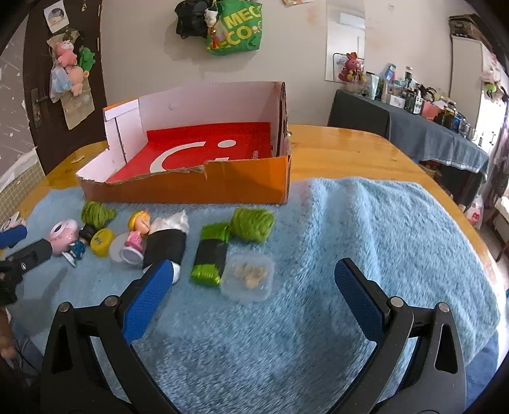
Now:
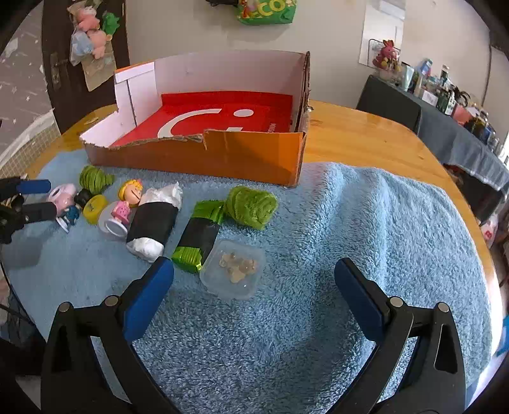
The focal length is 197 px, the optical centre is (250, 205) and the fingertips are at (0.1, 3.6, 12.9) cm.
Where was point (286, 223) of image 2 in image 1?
[284, 234]
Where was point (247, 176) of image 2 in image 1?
[242, 199]
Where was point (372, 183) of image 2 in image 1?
[352, 190]
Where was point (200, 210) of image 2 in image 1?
[207, 233]
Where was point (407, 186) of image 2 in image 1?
[383, 187]
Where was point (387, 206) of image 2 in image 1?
[368, 207]
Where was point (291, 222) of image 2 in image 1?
[288, 232]
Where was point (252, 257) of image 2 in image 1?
[261, 265]
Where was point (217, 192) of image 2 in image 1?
[218, 216]
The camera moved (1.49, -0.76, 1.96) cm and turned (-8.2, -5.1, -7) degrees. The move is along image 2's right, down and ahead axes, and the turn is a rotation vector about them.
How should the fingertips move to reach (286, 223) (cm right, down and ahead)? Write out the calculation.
In image 1: (284, 234)
Lens distortion: small
Corrected for the turn = (284, 234) rotated by (8.2, 5.1, 7) degrees = (300, 211)
Disparity in x = 300 - 286 = 14 px
Pixels from centre = 300 - 250 = 50 px
Depth = (focal length · move right - pixels from centre · move ahead) / disparity = (197 · 1.49 - 50 · 1.96) / 14 = (293.53 - 98) / 14 = 195.53 / 14 = 14.0 cm
Right of the camera = (x - centre x) · depth / focal length = (286 - 250) · 14.0 / 197 = 2.6 cm
Down from the camera = (y - centre y) · depth / focal length = (223 - 205) · 14.0 / 197 = 1.3 cm
From the fingertips = (right, down, depth) - fingertips = (2.6, 1.3, 14.0) - (0.1, 3.6, 12.9) = (2.5, -2.3, 1.1) cm
Between the fingers? no
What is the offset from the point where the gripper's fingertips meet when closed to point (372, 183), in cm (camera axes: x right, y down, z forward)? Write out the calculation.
In image 1: (352, 190)
Lens distortion: too large to triangulate
Estimated depth ≈ 15.1 cm
Right of the camera ≈ 10.9 cm
Down from the camera ≈ -2.0 cm
From the fingertips = (right, down, depth) - fingertips = (10.9, -2.0, 15.1) - (0.1, 3.6, 12.9) = (10.8, -5.6, 2.2) cm
Between the fingers? no
